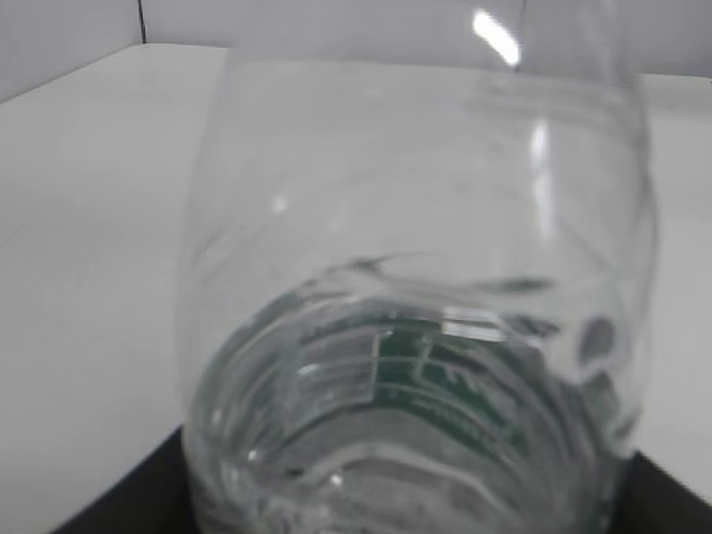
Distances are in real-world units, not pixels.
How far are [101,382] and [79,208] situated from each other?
0.136 metres

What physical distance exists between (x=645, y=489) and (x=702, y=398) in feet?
0.526

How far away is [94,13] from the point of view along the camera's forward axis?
51.7cm

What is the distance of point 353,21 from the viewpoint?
471mm

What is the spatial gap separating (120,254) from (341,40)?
25.5 centimetres

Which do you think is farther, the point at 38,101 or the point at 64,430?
the point at 38,101

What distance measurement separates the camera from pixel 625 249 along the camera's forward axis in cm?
31.4

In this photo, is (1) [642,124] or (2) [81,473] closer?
(2) [81,473]

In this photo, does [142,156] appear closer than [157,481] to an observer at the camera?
No

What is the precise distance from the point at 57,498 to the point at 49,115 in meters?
0.323

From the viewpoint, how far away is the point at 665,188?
0.378 metres

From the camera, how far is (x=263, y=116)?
39.2 cm

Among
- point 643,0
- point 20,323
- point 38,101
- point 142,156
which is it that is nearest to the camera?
point 20,323

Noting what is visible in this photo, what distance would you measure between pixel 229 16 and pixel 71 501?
49.0 cm

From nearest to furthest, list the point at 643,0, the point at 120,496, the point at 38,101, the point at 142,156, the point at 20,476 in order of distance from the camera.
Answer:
1. the point at 120,496
2. the point at 20,476
3. the point at 142,156
4. the point at 38,101
5. the point at 643,0

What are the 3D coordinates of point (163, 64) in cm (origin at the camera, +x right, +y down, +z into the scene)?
(-16.2, -17.1, 55.2)

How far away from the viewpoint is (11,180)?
1.145 feet

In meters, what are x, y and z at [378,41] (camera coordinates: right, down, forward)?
(0.016, -0.163, 0.466)

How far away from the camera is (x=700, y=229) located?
334 mm

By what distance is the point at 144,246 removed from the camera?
0.975 ft

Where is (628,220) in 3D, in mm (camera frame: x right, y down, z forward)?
(144, -25, 340)

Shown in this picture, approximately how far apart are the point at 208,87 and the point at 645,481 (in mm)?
471

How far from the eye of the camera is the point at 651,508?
0.080 metres
